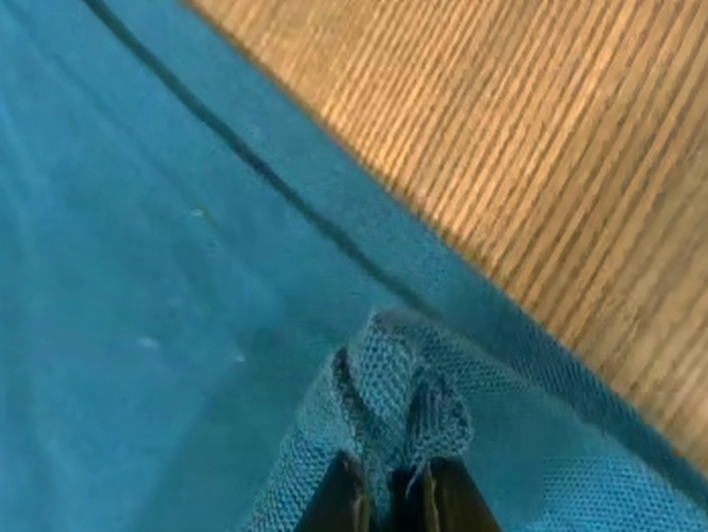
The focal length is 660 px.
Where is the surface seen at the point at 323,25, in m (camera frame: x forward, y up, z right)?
(0.159, 0.059, -0.007)

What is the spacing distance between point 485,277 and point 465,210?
1.5 centimetres

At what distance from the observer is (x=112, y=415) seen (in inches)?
6.96

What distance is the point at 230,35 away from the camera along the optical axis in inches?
6.71

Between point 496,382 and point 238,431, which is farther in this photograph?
point 238,431

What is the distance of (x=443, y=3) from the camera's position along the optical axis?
147mm

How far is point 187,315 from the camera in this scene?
0.169 meters

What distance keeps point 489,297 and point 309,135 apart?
5.8cm

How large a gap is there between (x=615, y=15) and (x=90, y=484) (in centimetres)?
17.1

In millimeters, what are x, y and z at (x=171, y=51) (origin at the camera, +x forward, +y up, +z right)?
(176, 57, -48)

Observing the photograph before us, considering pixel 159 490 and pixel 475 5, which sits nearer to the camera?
pixel 475 5

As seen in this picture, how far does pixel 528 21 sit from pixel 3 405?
6.87 inches

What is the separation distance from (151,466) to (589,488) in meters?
0.106

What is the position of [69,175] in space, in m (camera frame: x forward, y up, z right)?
(0.188, 0.025, -0.078)

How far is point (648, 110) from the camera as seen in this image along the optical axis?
0.129 meters

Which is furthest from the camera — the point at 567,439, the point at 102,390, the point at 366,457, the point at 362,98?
the point at 102,390

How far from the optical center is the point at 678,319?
0.125m

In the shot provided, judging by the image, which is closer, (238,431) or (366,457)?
(366,457)

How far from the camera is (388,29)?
152 mm

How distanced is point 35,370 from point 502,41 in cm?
15.2

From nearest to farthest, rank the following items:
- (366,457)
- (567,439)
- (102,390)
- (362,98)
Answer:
(366,457) < (567,439) < (362,98) < (102,390)

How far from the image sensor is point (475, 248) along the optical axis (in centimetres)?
14.2

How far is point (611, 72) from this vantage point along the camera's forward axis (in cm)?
13.3
